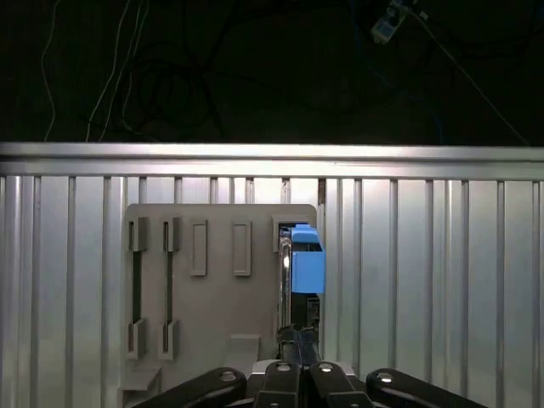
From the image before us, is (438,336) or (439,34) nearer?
(438,336)

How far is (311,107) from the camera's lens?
121.1cm

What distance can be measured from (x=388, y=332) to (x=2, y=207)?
453 mm

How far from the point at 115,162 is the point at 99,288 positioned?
0.464 ft

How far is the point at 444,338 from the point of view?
0.369m

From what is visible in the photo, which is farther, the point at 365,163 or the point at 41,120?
the point at 41,120

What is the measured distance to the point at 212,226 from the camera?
0.363 metres

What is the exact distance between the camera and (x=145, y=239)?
1.171ft

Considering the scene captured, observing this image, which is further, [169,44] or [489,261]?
[169,44]

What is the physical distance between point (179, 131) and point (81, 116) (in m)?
0.377

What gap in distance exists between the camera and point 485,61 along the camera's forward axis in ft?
3.952

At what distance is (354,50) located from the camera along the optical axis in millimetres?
1206

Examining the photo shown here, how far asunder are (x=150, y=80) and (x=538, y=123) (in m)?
1.427

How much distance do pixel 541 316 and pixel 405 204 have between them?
0.642ft

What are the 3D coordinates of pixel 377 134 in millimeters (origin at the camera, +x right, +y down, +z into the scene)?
(383, -265, 1211)

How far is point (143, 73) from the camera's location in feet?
4.033

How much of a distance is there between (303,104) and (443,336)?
98.9cm

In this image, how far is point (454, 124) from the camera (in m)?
1.208

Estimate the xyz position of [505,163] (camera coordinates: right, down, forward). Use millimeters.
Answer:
(262, -50, 373)

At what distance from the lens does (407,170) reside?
0.373m

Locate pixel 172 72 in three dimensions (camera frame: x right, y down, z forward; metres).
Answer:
(-0.362, -0.496, 1.224)
